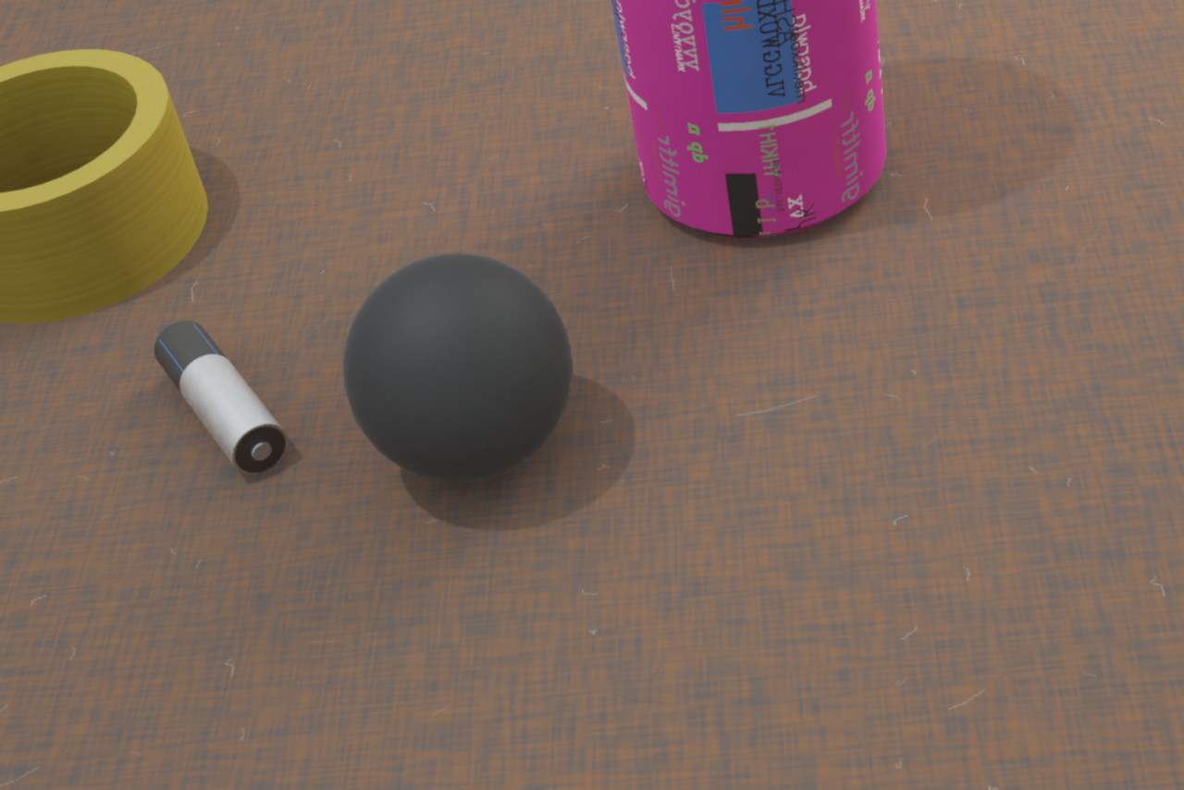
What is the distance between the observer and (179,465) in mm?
598

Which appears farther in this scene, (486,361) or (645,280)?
(645,280)

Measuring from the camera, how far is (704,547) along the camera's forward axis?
538mm

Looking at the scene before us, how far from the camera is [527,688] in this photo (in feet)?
1.675

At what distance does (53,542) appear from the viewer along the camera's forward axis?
0.581 metres

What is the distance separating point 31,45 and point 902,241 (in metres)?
0.396

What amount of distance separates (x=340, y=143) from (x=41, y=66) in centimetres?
11.1

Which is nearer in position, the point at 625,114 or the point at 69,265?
the point at 69,265

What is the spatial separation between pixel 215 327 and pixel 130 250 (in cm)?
4.3

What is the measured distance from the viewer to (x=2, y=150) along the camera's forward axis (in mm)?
707

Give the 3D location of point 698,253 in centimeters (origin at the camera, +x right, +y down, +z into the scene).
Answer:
(3.5, -4.7, 63.5)

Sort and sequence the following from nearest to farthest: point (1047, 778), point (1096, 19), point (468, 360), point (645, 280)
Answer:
1. point (1047, 778)
2. point (468, 360)
3. point (645, 280)
4. point (1096, 19)

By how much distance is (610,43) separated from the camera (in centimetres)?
73.9

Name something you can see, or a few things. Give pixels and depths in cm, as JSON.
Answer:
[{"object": "ball", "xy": [457, 367], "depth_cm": 52.6}]

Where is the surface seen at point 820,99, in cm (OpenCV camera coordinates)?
(7.1, -9.2, 59.8)

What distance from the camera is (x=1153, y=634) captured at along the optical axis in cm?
49.1

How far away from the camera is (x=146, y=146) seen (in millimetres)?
650

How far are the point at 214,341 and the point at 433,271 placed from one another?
0.371 ft
